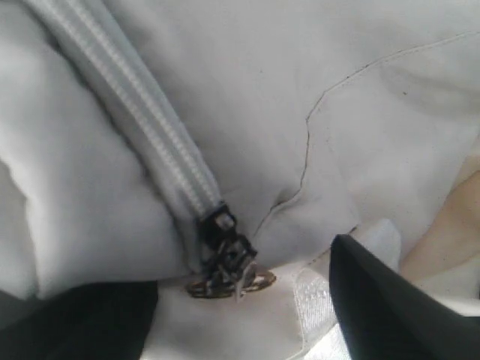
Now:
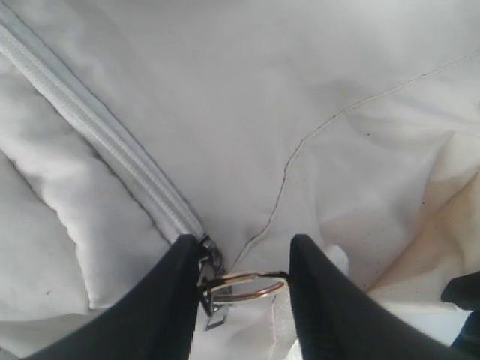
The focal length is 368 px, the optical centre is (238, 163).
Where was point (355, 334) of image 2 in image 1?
on the gripper
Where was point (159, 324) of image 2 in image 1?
on the gripper
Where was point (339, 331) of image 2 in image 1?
on the gripper
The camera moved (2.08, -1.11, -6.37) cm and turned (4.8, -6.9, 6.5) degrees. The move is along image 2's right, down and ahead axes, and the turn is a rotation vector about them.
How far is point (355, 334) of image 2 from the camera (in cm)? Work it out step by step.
Same point in image 1: it moves with the camera, so can't triangulate
Estimated depth ≈ 6.5 cm
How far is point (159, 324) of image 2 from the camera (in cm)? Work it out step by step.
Same point in image 1: it moves with the camera, so can't triangulate
Estimated depth ≈ 6.8 cm
